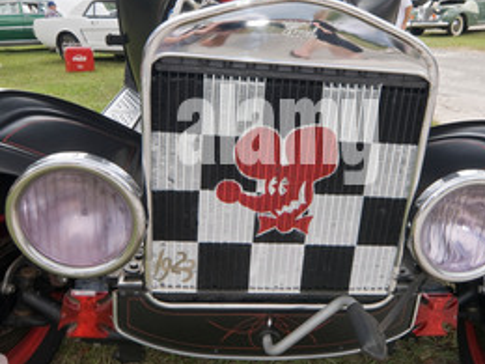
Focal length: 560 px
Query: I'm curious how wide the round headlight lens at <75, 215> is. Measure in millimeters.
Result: Somewhere near 238 millimeters.
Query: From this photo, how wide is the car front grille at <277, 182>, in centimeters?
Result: It measures about 48.3 centimeters.
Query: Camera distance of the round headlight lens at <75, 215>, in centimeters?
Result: Approximately 111.1 centimeters.
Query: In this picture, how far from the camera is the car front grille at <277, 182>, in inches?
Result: It's about 45.4 inches away.
